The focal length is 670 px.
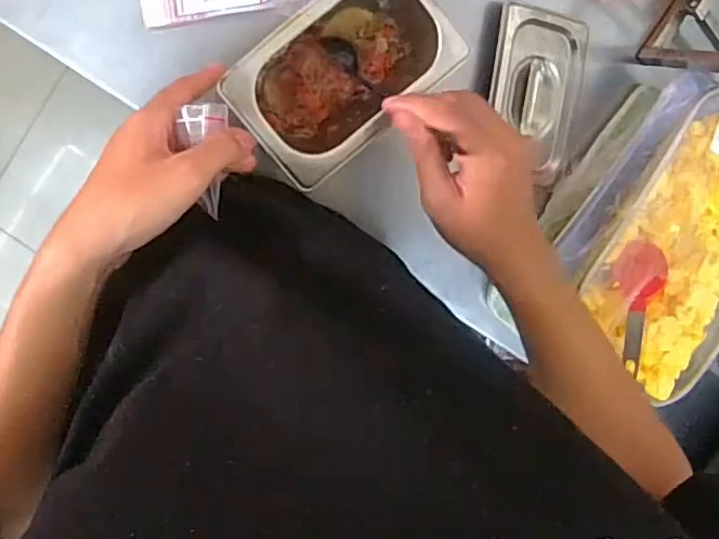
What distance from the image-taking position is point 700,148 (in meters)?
0.59

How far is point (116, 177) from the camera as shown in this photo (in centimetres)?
36.7

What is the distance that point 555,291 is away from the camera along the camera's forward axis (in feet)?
1.47

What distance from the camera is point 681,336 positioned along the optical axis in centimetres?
62.4

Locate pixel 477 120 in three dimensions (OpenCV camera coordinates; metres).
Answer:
(0.078, -0.095, 0.423)

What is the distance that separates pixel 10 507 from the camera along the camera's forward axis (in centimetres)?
33.5

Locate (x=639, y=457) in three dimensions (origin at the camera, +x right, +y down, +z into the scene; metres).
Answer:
(0.200, 0.136, 0.431)

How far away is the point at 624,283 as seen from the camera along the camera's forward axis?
1.967 ft

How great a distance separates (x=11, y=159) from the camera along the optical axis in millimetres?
1352

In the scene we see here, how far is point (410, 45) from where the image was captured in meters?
0.56

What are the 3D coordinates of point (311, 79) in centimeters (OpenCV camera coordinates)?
(-4.0, -16.3, 55.4)

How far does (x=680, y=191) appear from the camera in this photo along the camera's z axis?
58.4cm
